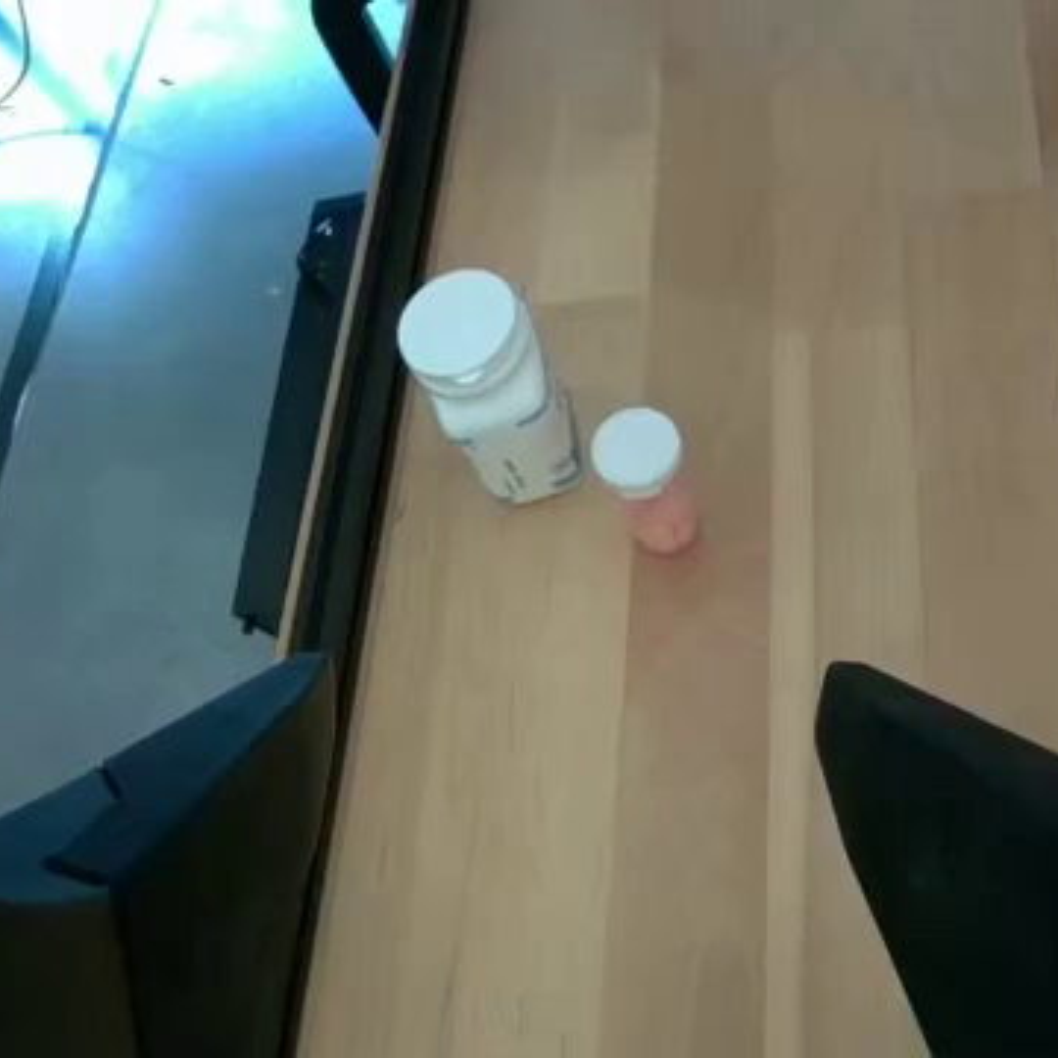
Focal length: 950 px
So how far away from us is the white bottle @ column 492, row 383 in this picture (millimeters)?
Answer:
Somewhere near 292 millimeters.
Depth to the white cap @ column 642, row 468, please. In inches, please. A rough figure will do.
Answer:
Roughly 11 inches.
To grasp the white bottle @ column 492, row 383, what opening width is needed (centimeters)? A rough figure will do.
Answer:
I'd say 4 centimeters.
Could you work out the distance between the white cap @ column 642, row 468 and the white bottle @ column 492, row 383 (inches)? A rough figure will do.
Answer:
roughly 2 inches
